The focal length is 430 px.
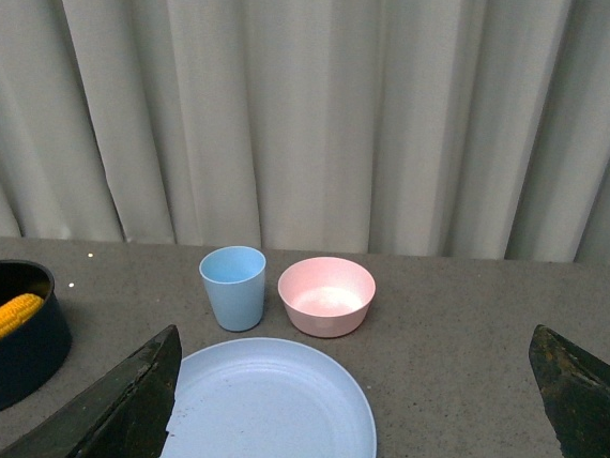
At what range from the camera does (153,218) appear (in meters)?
0.68

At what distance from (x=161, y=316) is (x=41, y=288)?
0.14 metres

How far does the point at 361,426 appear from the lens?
38.1cm

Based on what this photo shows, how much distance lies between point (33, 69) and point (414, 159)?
20.74 inches

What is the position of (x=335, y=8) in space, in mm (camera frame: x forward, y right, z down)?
(504, 36, -259)

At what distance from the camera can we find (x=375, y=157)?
624mm

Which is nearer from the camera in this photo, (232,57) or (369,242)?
(232,57)

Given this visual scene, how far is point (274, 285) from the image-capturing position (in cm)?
60.2

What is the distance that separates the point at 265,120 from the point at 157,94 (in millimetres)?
154

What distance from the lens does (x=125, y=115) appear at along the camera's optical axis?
0.58 metres

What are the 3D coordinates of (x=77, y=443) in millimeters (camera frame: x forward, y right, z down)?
(64, -34, 33)

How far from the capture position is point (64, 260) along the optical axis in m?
0.66

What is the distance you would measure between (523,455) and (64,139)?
2.241ft

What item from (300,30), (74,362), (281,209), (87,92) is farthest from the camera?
(281,209)

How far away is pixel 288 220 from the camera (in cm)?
66.8

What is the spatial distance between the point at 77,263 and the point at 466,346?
0.57 m

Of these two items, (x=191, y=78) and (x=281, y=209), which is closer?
(x=191, y=78)

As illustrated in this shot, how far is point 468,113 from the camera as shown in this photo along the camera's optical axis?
59.5cm

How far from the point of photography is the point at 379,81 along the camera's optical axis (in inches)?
22.57

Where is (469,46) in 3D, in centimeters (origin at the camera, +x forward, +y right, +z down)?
(54.0, 20.8, -23.2)

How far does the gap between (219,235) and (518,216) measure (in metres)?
0.48

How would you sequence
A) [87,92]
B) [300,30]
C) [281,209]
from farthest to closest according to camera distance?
[281,209]
[87,92]
[300,30]
